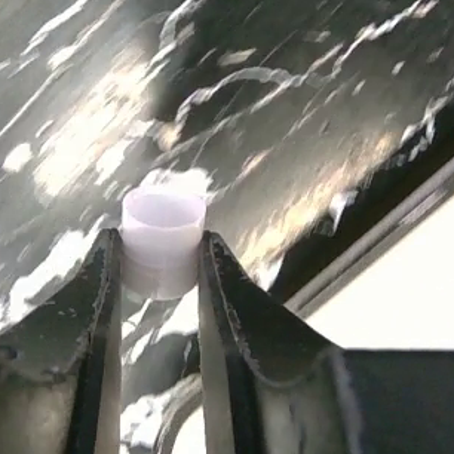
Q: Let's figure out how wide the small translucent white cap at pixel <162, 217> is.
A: roughly 17 mm
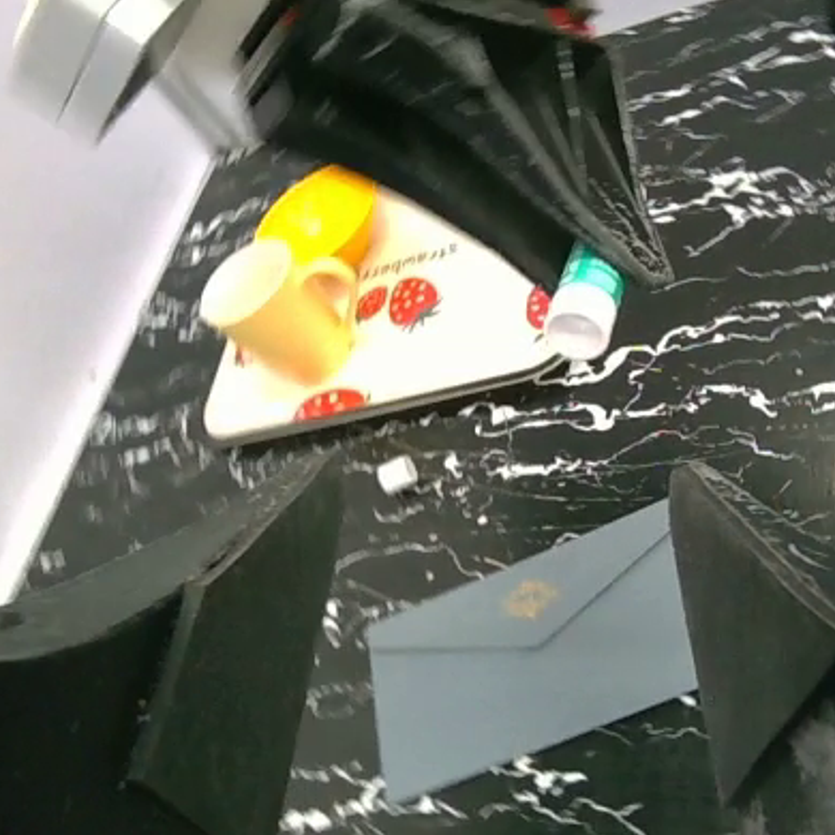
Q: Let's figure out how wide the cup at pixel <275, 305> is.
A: roughly 117 mm
